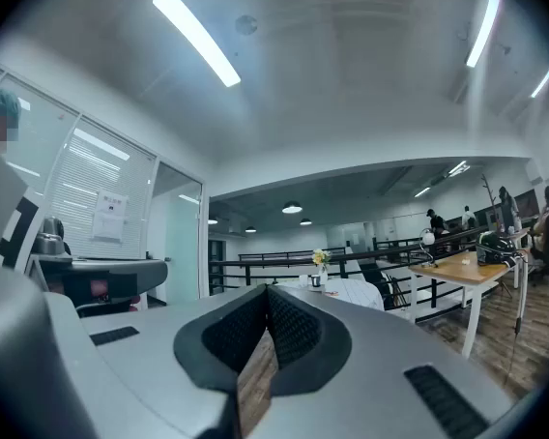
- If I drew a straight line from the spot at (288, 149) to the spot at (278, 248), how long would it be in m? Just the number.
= 5.04
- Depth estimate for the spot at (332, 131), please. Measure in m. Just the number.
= 2.00
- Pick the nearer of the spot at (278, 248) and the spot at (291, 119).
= spot at (291, 119)
